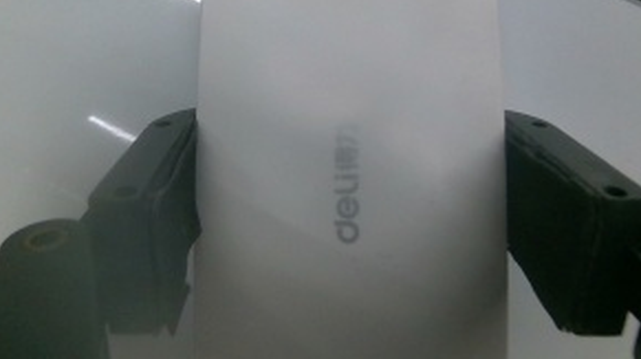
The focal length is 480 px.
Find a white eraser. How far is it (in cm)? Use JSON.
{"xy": [351, 249], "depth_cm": 8.6}
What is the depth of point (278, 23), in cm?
9.3
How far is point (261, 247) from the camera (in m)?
0.088
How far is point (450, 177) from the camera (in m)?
0.087
